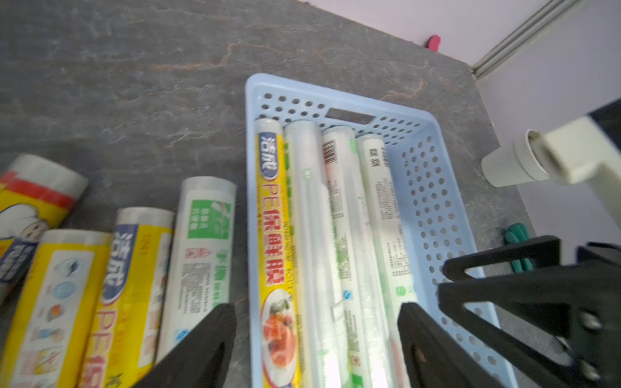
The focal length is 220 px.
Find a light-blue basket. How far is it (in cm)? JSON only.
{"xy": [285, 100], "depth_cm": 23.0}
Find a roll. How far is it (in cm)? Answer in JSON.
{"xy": [199, 272], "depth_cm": 17.1}
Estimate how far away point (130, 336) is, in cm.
15.2
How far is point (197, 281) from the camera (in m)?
0.169
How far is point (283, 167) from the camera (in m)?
0.239
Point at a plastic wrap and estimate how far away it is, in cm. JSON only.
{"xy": [320, 306], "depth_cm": 20.1}
